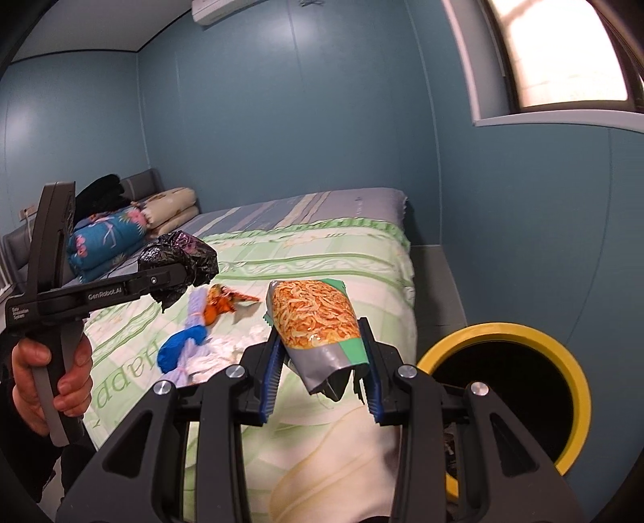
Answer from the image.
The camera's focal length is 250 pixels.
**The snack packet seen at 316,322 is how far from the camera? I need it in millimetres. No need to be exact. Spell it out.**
Ninety-seven millimetres

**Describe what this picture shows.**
In a room with blue walls, a black gripper holds a packet in front of a bed with crumpled litter on it, while a person's hand works a second gripper at the left and a yellow-rimmed bin stands at the right.

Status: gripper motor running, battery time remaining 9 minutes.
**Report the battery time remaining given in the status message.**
The battery time remaining is 9 minutes.

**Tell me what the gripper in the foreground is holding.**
It is holding a food packet with a picture of noodle-like snacks on it.

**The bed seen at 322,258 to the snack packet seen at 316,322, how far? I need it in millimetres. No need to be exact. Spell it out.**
Five hundred sixty-one millimetres

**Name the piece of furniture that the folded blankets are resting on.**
The folded blankets are on the bed.

